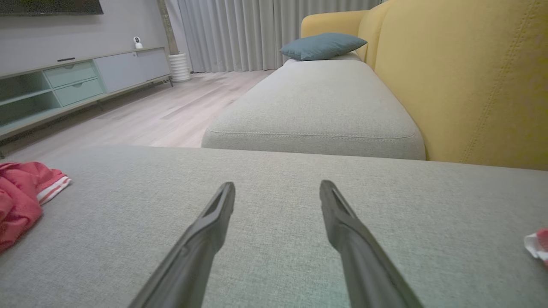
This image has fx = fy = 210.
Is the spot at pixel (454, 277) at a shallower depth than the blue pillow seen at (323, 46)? yes
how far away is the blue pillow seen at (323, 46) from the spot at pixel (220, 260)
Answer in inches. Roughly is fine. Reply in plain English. The 3D distance between the spot at pixel (220, 260) and the blue pillow seen at (323, 46) comes to 61 in.
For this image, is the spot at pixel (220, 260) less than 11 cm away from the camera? no
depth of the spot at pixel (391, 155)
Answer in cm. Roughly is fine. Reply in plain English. The distance from the camera to the spot at pixel (391, 155) is 45 cm.
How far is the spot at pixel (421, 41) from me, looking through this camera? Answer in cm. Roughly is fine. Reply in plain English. From the viewpoint of this photo, the spot at pixel (421, 41) is 57 cm away.
